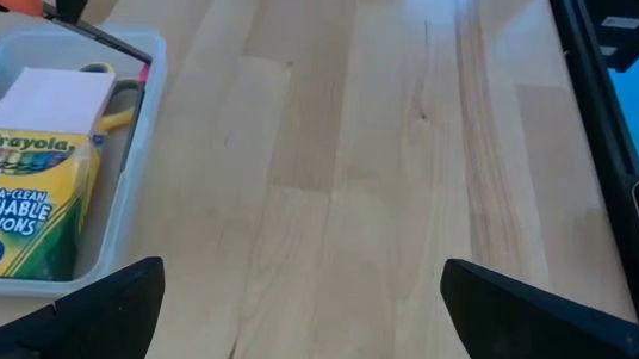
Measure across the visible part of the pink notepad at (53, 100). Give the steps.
Real size ≈ 7.6 cm
Edge pixels: (4, 96), (103, 104)
Apparent size = sqrt((103 - 4)^2 + (104 - 96)^2) = 99 px
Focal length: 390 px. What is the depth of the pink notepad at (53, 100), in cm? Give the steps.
Depth = focal length * real size / apparent size = 390 * 7.6 / 99 = 29.9 cm
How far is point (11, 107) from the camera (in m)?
0.284
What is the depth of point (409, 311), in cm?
23.2
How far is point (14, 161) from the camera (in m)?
0.238
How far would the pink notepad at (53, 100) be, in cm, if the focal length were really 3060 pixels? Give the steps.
Depth = focal length * real size / apparent size = 3060 * 7.6 / 99 = 234.9 cm
